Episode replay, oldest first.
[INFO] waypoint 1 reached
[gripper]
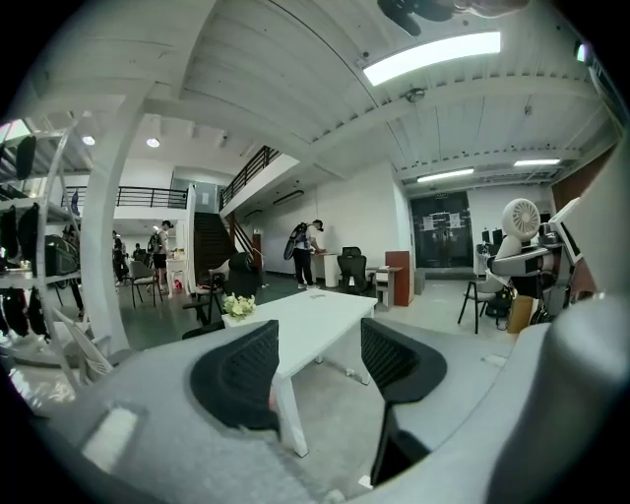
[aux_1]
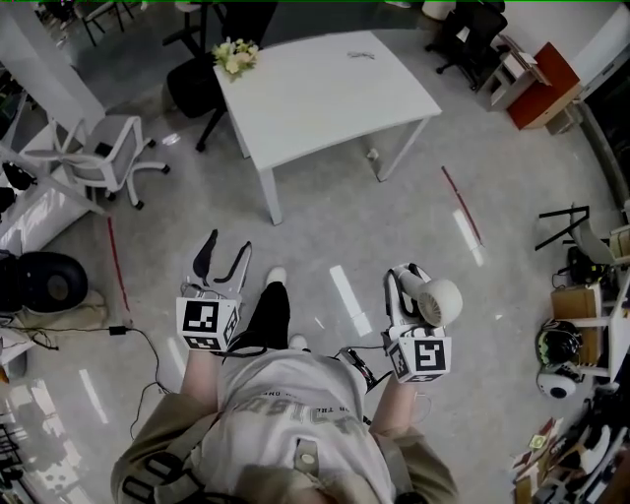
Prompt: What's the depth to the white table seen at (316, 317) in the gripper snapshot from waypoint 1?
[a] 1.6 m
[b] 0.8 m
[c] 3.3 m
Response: b

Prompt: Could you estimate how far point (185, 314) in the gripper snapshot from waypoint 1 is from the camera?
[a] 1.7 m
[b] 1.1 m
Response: a

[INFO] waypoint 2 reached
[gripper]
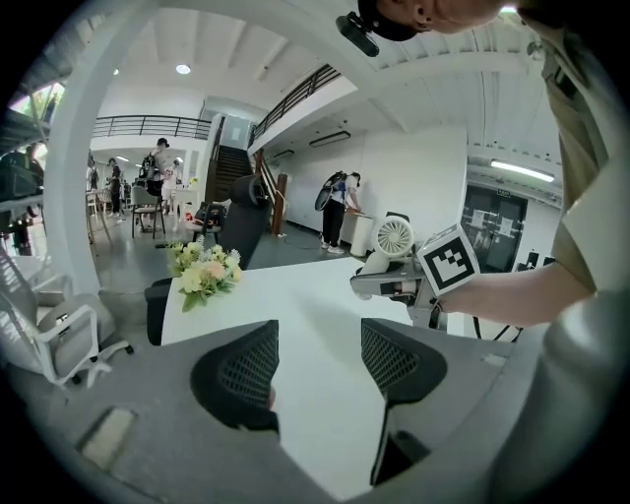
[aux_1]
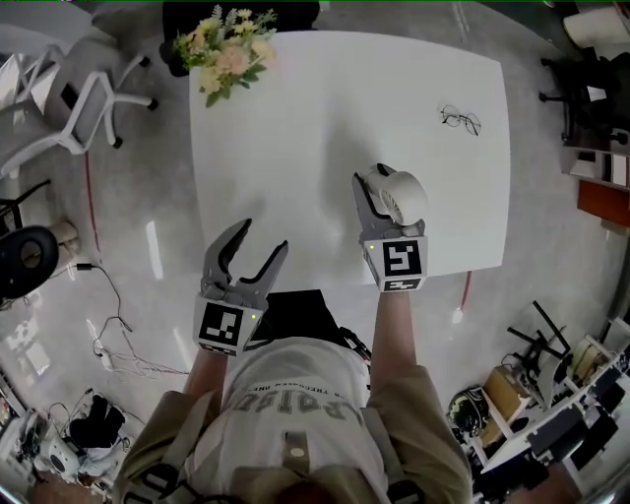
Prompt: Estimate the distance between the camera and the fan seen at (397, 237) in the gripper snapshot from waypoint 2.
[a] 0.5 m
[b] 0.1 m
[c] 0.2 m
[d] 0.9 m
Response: c

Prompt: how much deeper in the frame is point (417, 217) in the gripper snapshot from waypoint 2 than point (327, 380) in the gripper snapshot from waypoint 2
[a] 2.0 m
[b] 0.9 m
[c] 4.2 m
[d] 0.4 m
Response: a

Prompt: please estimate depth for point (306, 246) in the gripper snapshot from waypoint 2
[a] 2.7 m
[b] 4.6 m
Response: a

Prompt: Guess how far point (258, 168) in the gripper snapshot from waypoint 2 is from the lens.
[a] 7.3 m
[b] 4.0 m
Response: b

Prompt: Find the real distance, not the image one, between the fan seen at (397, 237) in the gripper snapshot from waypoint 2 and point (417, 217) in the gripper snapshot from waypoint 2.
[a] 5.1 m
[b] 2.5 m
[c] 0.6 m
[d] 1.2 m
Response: b

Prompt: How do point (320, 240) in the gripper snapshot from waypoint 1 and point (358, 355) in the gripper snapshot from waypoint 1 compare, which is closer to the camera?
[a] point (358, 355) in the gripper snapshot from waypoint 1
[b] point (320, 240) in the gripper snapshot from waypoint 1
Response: a

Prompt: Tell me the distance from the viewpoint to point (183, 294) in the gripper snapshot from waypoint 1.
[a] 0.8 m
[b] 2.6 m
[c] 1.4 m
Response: b

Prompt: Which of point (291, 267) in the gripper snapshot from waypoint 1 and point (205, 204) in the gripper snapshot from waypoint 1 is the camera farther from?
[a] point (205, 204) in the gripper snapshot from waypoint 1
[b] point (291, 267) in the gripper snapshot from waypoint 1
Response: a

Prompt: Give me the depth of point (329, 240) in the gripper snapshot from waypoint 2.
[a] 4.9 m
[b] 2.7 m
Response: b

